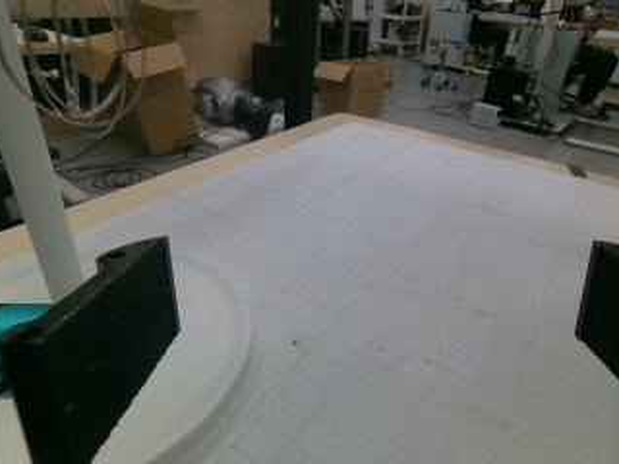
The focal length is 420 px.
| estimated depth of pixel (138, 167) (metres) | 2.122 |
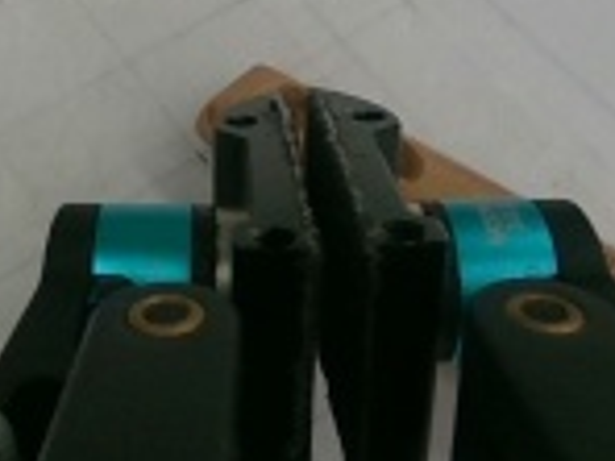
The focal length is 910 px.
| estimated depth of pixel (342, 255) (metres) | 0.080 |
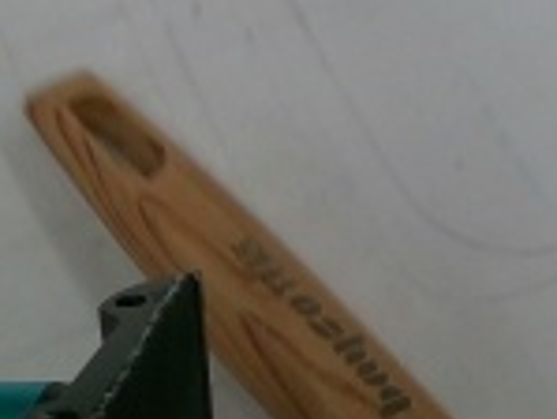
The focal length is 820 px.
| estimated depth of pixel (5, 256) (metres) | 0.154 |
